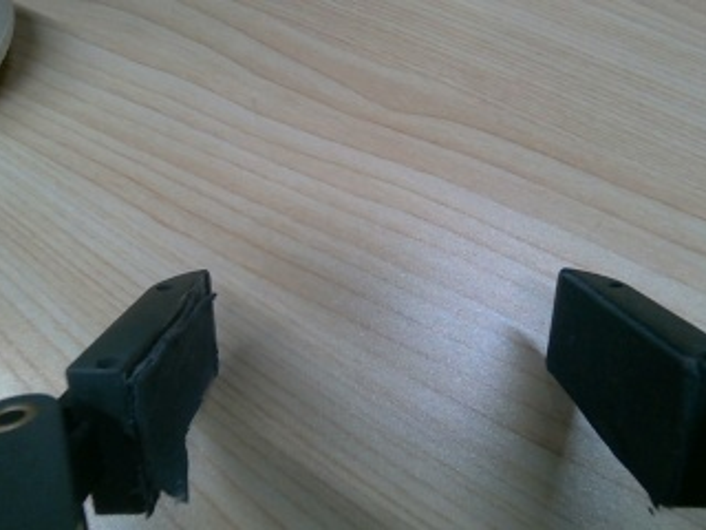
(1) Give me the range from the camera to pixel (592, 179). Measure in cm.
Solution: 13.3 cm
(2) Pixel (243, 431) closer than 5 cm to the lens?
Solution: no
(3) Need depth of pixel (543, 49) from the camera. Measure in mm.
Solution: 160 mm
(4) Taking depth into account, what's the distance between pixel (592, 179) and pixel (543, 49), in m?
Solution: 0.056 m
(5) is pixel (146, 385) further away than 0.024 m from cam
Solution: yes
